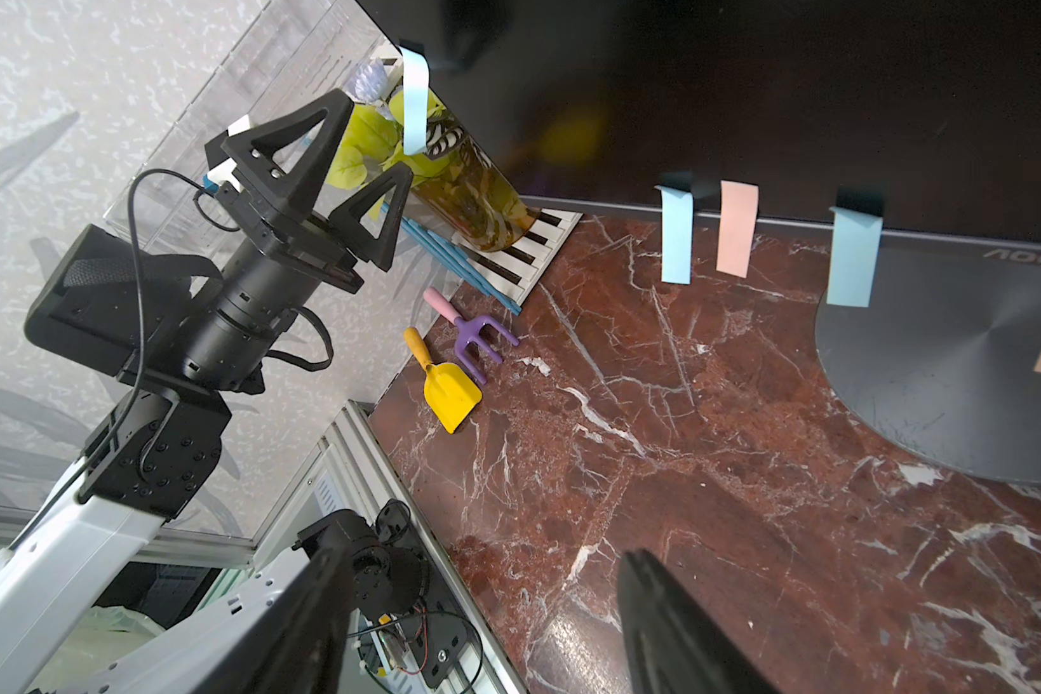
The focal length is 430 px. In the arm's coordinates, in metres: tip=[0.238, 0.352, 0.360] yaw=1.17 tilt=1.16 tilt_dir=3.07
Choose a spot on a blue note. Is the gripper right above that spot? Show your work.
Blue note: at (677, 233)
Where the gripper would land: (754, 613)
Error right in the picture ≈ 0.043 m, after correcting for the viewing angle (in raw pixels, the point is left of the landing spot)
Error up in the picture ≈ 0.201 m
Picture right, in the arm's axes = (cos(yaw), sin(yaw)) = (cos(1.17), sin(1.17)) = (0.390, 0.921)
Picture up, in the arm's axes = (-sin(yaw), cos(yaw)) = (-0.921, 0.390)
Move = error right × picture right + error up × picture up = 0.043 × (0.390, 0.921) + 0.201 × (-0.921, 0.390) = (-0.168, 0.118) m
New position = tip + move = (0.238, 0.352) + (-0.168, 0.118) = (0.070, 0.470) m
Length of the move = √((-0.168)² + 0.118²) = 0.205 m
Lined up (within 0.02 m)? 0.205 ≥ 0.02, so no
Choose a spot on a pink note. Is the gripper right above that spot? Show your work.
Pink note: at (737, 227)
Where the gripper would land: (754, 613)
Error right in the picture ≈ 0.076 m, after correcting for the viewing angle (in raw pixels, the point is left of the landing spot)
Error up in the picture ≈ 0.187 m
Picture right, in the arm's axes = (cos(yaw), sin(yaw)) = (cos(1.17), sin(1.17)) = (0.390, 0.921)
Picture up, in the arm's axes = (-sin(yaw), cos(yaw)) = (-0.921, 0.390)
Move = error right × picture right + error up × picture up = 0.076 × (0.390, 0.921) + 0.187 × (-0.921, 0.390) = (-0.143, 0.143) m
New position = tip + move = (0.238, 0.352) + (-0.143, 0.143) = (0.095, 0.495) m
Length of the move = √((-0.143)² + 0.143²) = 0.202 m
Lined up (within 0.02 m)? 0.202 ≥ 0.02, so no
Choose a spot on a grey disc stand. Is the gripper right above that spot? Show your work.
Grey disc stand: at (940, 399)
Where the gripper would land: (754, 613)
Error right in the picture ≈ 0.159 m
Error up in the picture ≈ 0.120 m
Picture right, in the arm's axes = (cos(yaw), sin(yaw)) = (cos(1.17), sin(1.17)) = (0.390, 0.921)
Picture up, in the arm's axes = (-sin(yaw), cos(yaw)) = (-0.921, 0.390)
Move = error right × picture right + error up × picture up = 0.159 × (0.390, 0.921) + 0.120 × (-0.921, 0.390) = (-0.049, 0.193) m
New position = tip + move = (0.238, 0.352) + (-0.049, 0.193) = (0.189, 0.545) m
Length of the move = √((-0.049)² + 0.193²) = 0.199 m
Lined up (within 0.02 m)? 0.199 ≥ 0.02, so no
